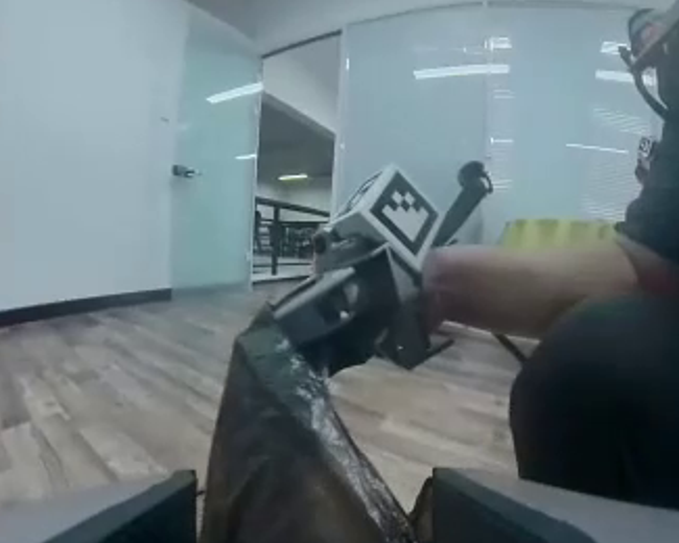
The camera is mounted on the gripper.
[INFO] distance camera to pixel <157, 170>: 2.14 meters
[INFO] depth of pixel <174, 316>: 1.88 meters
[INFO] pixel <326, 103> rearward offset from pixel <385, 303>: 3.62 meters
